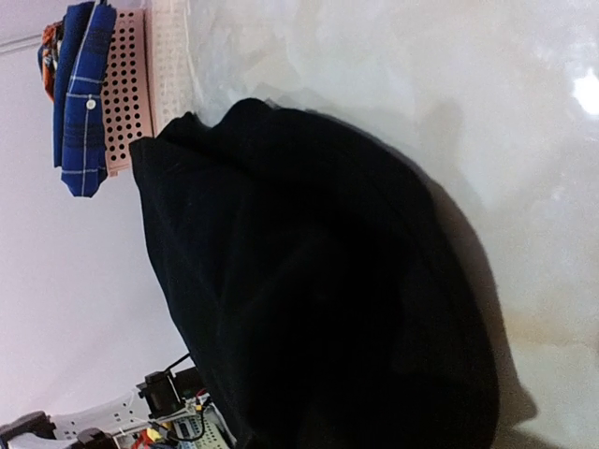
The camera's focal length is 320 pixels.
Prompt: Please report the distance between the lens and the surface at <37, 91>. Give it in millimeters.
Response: Its depth is about 497 mm.

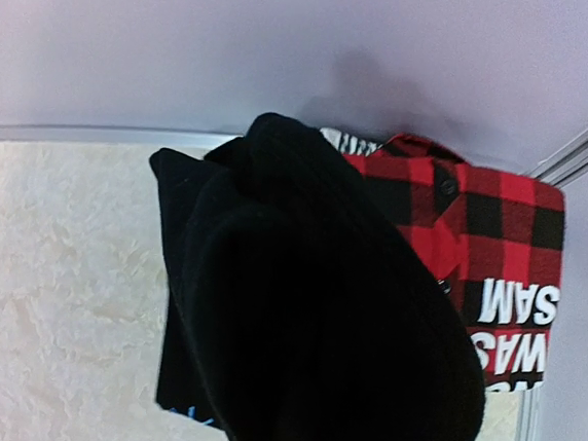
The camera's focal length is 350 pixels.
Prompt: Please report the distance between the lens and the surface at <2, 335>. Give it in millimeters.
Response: Its depth is about 279 mm.

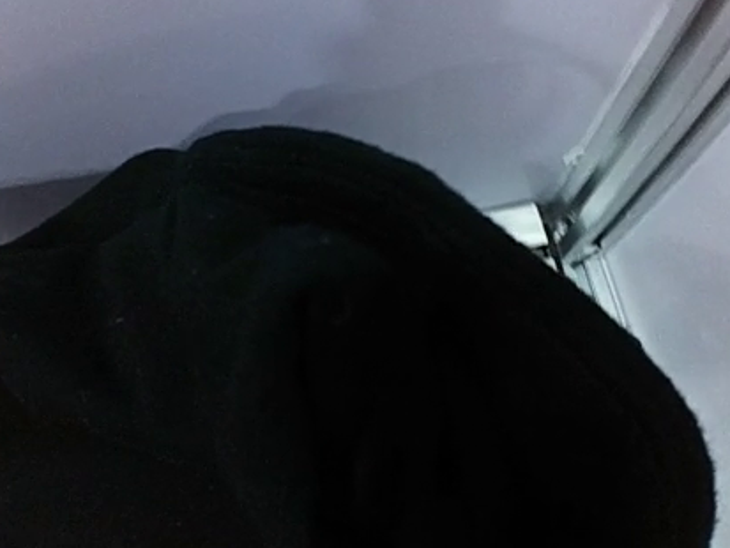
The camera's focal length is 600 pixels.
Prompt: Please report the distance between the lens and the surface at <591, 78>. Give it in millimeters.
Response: Its depth is about 191 mm.

